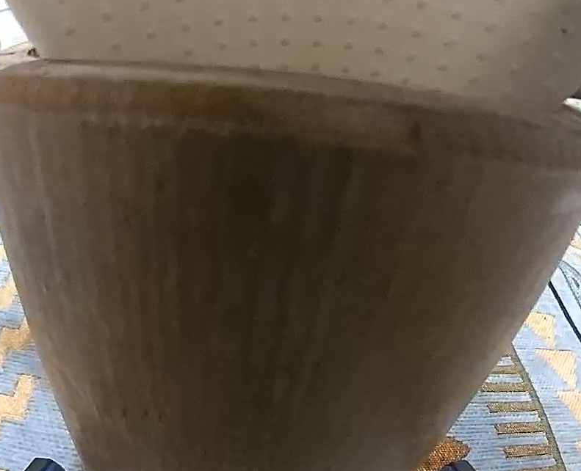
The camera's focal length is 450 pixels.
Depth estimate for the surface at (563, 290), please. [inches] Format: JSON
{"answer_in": 8.6}

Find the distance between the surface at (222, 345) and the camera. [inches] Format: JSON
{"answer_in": 1.8}

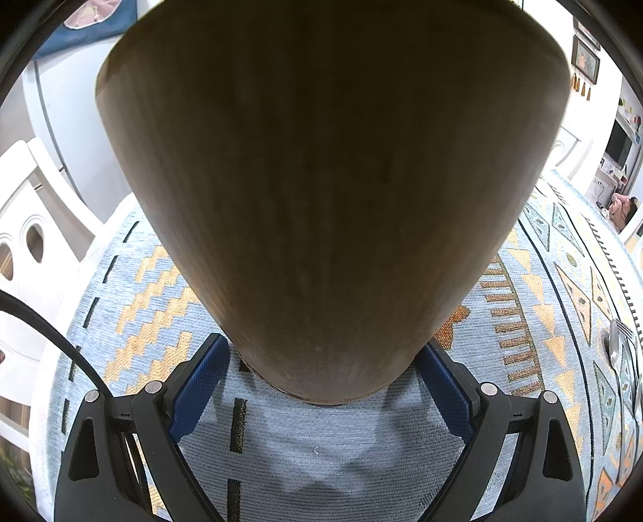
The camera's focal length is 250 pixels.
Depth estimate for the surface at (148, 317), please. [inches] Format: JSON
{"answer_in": 4.9}

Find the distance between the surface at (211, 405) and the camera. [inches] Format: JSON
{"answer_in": 3.9}

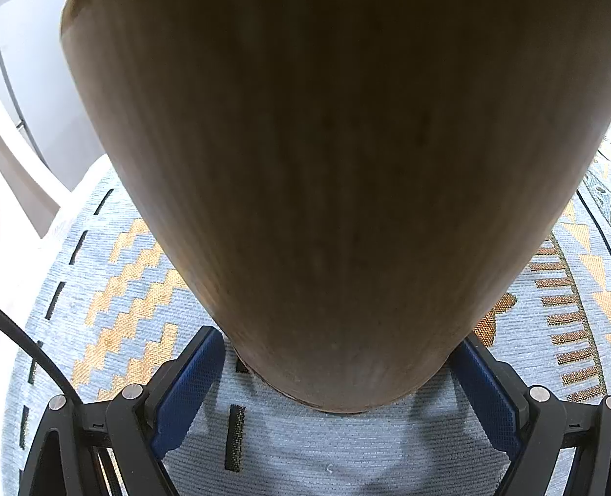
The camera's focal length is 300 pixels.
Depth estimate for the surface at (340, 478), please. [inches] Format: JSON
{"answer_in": 3.5}

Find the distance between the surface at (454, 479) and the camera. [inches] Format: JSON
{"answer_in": 3.2}

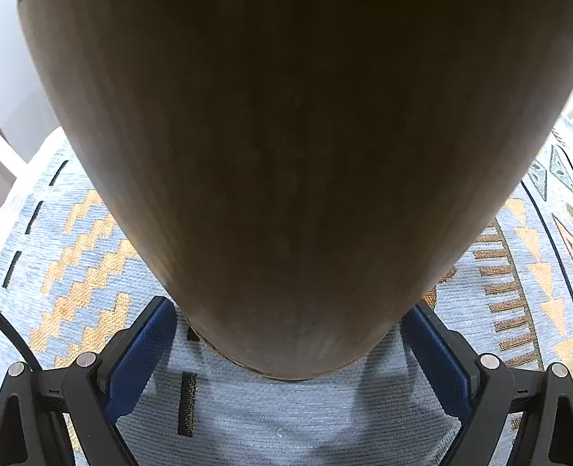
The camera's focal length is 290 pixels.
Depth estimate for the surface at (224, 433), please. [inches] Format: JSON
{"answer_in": 3.3}

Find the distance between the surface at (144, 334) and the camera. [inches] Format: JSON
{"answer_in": 3.1}

